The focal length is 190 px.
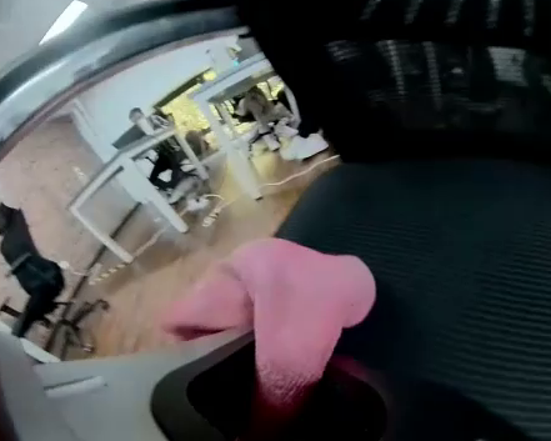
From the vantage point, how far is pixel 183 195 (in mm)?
2087

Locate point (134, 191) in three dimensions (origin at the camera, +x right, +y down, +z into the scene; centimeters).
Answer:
(-269.9, -59.1, 312.9)

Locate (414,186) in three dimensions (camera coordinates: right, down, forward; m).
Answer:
(0.115, -0.030, 0.136)

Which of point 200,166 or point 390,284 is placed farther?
point 200,166

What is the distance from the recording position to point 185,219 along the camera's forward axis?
5.174 feet

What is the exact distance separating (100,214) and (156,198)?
247.8 centimetres

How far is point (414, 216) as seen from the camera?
118mm

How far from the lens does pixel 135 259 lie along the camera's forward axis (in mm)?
1465

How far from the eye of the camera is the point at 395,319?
83 millimetres

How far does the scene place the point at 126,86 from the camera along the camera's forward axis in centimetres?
216.7

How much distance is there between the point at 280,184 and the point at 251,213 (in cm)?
28.9

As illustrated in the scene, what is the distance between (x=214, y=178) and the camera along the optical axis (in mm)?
2131

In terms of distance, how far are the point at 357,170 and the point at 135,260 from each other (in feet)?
6.176

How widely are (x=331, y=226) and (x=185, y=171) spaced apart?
2.606 meters

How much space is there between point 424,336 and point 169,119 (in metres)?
2.786

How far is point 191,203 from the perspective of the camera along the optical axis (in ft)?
5.359

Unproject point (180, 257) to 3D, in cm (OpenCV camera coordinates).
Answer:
(-61.7, 23.7, 112.9)

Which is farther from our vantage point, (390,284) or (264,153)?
(264,153)

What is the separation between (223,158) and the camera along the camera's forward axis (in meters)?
2.725

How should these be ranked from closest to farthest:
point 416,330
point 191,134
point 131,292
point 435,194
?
point 416,330
point 435,194
point 131,292
point 191,134

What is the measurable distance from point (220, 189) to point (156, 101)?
7.450ft

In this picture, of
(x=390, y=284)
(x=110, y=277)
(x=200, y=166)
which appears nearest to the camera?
(x=390, y=284)
